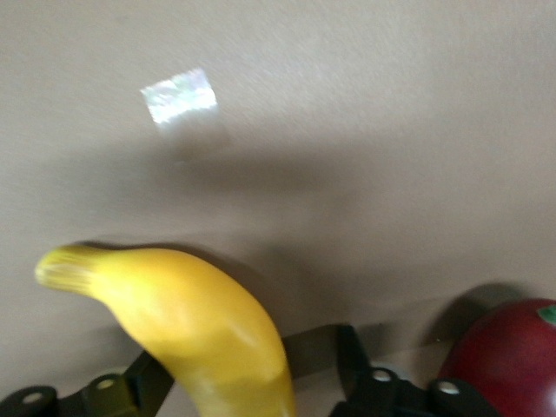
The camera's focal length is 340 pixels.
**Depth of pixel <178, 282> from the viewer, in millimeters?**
Maybe 117 mm.

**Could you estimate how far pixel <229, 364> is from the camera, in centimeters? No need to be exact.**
I'd say 11 cm.

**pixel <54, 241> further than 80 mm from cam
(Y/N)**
Y.

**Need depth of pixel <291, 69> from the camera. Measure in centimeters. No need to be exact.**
That's 12 cm.

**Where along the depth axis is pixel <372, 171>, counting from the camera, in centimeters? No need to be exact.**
Looks like 13 cm.

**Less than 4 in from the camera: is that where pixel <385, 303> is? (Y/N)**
N.

